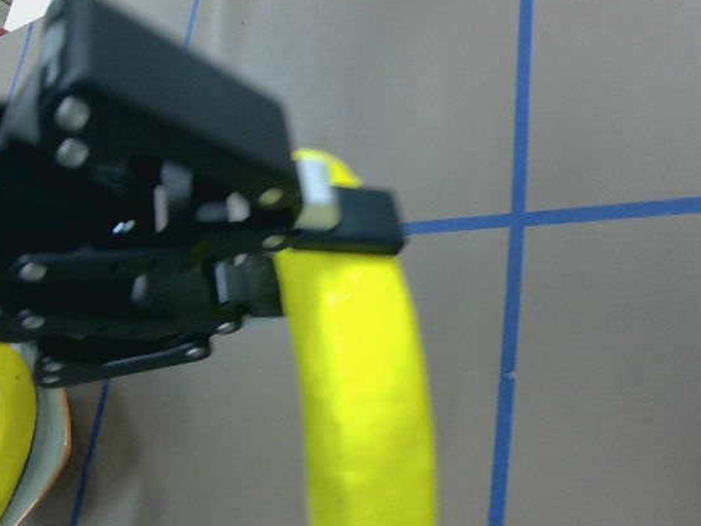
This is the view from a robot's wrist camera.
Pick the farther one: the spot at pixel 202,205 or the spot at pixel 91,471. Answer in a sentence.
In this photo, of the spot at pixel 202,205 and the spot at pixel 91,471, the more distant one is the spot at pixel 91,471.
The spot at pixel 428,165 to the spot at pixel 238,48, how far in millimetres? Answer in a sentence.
The straight-line distance between the spot at pixel 428,165 and the spot at pixel 238,48 is 292 mm.
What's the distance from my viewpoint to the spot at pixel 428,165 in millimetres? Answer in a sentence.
The range from the camera to the spot at pixel 428,165 is 453 mm.
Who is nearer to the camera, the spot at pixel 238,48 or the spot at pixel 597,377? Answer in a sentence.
Depth-wise, of the spot at pixel 238,48 and the spot at pixel 597,377, the nearer is the spot at pixel 597,377.
